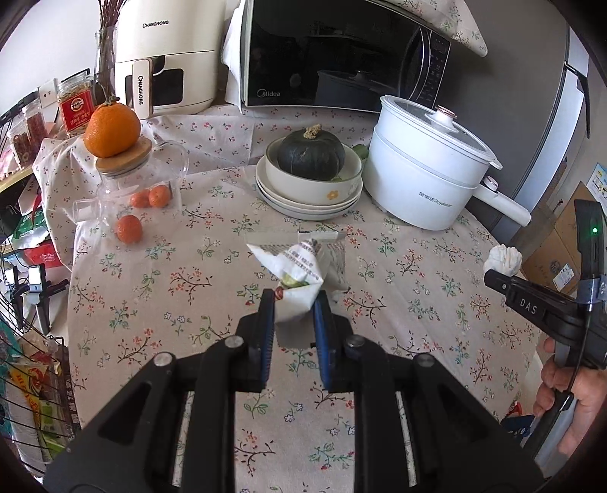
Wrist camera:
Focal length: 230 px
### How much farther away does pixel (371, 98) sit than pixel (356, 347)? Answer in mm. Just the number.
340

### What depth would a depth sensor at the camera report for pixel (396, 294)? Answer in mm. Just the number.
283

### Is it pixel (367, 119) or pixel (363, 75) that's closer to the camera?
pixel (363, 75)

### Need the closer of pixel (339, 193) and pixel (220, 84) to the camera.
pixel (339, 193)

